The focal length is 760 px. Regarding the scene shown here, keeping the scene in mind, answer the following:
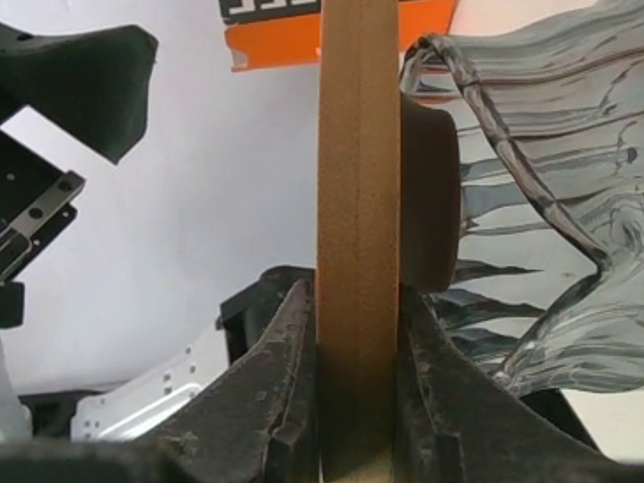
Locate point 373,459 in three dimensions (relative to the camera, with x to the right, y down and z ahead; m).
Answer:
(0.008, 0.031, 0.111)

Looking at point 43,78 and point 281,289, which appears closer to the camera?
point 43,78

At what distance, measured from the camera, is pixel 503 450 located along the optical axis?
0.072 m

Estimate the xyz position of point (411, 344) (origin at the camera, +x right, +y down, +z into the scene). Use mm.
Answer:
(13, 14, 107)

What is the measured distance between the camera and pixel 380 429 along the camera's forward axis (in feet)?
0.358

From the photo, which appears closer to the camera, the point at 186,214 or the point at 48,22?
the point at 48,22

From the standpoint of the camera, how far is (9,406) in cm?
56.2

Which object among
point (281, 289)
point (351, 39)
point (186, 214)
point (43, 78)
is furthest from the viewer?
point (186, 214)

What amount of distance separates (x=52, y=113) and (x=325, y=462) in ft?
0.929

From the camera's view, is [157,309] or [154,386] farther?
[157,309]

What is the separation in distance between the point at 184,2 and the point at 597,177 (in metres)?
0.676

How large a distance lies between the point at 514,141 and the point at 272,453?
0.070 meters

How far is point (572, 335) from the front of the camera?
4.94 inches

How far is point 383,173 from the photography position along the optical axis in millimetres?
103

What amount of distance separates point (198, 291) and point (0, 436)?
14.38 inches

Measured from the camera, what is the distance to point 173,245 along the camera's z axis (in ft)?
2.799

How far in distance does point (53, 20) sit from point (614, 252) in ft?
2.327

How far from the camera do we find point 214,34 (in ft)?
2.461

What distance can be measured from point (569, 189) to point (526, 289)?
20 millimetres

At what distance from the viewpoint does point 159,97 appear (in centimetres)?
77.3

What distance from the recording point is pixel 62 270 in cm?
84.9

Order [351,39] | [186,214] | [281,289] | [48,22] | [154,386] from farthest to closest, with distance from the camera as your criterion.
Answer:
[186,214] → [48,22] → [154,386] → [281,289] → [351,39]

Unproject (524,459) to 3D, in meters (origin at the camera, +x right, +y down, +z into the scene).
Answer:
(0.019, 0.020, 0.070)
